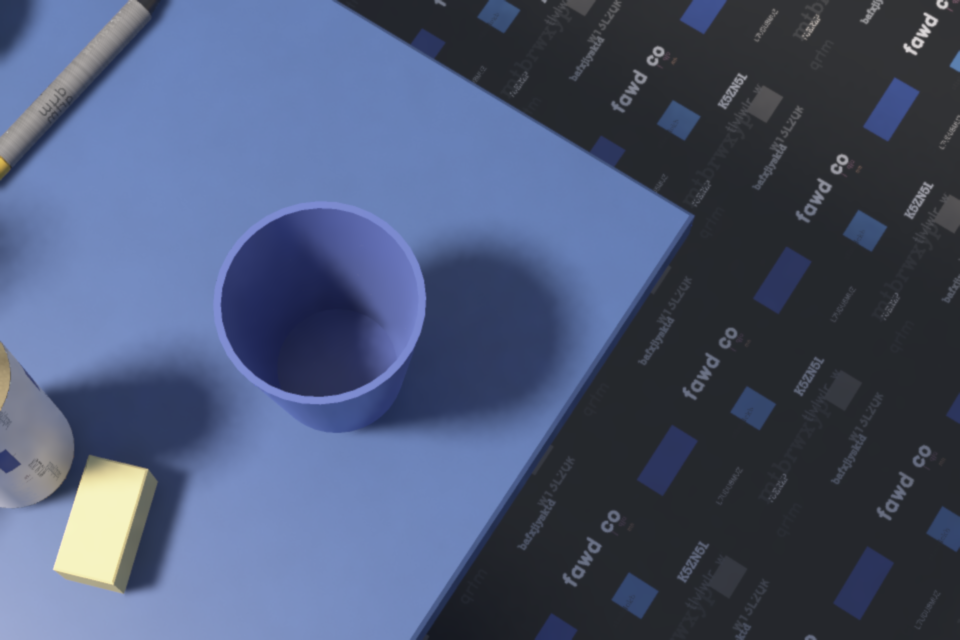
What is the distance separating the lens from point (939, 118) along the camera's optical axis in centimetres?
176.9

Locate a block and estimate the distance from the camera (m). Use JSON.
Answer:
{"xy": [106, 524], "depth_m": 0.860}

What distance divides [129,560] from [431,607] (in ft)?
0.445

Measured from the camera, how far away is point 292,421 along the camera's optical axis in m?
0.902

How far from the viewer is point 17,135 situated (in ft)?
3.045

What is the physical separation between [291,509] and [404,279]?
0.128 metres

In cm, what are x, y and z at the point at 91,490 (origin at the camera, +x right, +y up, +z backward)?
(-17.1, -7.5, -86.4)

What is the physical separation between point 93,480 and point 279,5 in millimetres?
255

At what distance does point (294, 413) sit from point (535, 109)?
957mm

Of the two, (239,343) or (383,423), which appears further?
(383,423)

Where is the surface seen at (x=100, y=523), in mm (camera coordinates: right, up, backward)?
(-166, -89, -860)

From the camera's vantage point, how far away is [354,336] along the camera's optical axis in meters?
0.909

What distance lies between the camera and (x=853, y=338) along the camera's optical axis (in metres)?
1.710

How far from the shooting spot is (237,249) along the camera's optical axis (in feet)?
2.675

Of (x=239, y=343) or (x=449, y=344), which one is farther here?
(x=449, y=344)

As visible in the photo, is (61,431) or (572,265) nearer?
(61,431)

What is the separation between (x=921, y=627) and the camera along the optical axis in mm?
1638

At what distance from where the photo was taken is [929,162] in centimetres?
175.7
